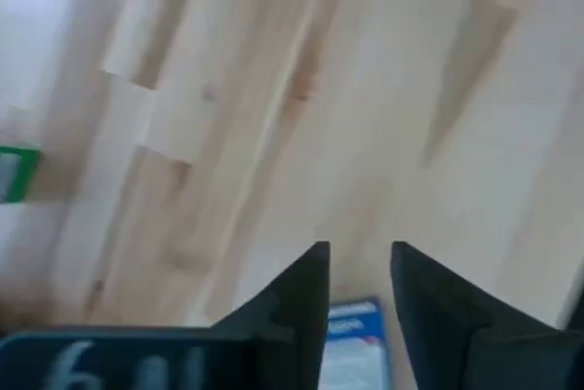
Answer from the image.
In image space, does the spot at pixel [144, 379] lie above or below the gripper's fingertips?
Below
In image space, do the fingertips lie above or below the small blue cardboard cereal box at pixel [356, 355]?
Above
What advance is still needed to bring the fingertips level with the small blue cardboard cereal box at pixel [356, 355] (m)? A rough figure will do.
0.07
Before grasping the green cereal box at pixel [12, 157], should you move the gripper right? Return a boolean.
False
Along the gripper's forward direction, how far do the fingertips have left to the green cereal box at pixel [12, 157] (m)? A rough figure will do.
0.14
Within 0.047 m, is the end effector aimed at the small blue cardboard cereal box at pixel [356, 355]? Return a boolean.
False
